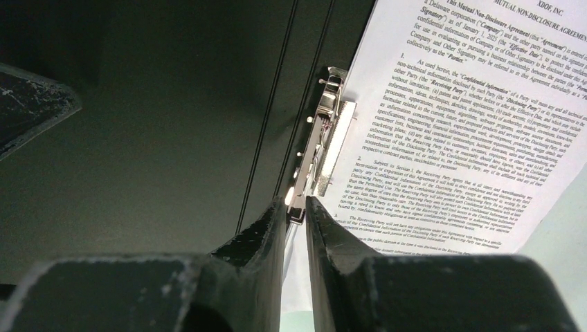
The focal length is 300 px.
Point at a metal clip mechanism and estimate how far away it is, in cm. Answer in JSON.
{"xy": [335, 111], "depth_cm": 19.1}
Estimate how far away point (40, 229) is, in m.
0.202
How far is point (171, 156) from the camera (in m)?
0.191
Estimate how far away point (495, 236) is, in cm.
26.6
